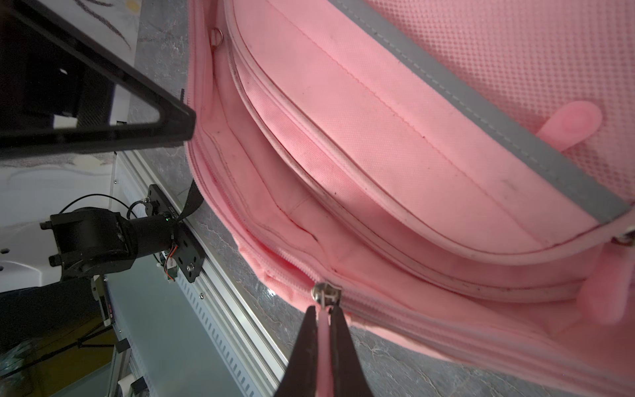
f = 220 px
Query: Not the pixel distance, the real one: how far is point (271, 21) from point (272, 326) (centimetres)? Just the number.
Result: 31.7
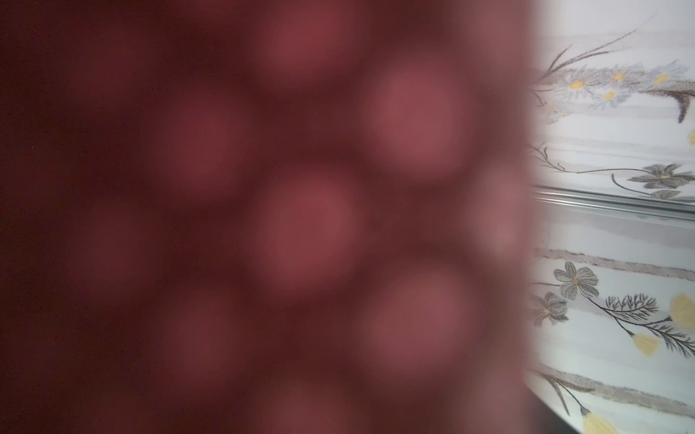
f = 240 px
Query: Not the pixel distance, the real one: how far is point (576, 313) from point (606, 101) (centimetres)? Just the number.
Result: 49.4
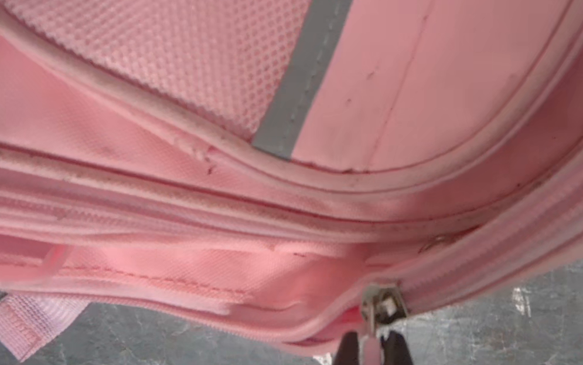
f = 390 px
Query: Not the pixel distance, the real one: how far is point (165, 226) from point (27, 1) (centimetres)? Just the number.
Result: 5.9
